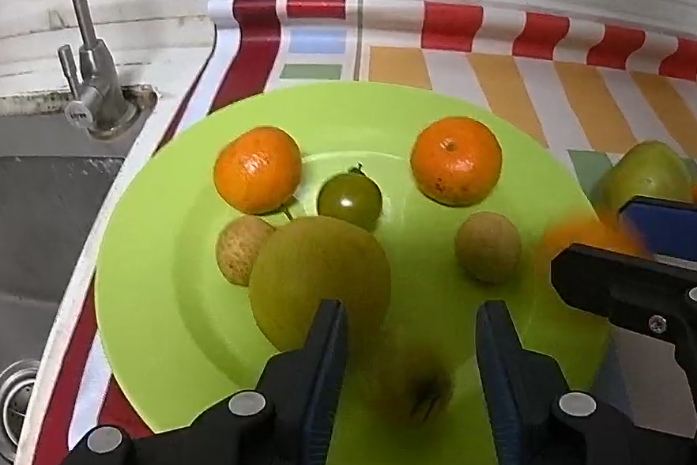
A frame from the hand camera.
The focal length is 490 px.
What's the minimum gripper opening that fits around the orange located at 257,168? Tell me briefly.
4.0 cm, roughly.
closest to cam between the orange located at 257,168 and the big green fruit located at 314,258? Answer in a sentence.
I'd say the big green fruit.
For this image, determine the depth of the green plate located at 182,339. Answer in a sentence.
That's 16.0 cm.
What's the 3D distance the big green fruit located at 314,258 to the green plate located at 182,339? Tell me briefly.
Looks like 6.5 cm.
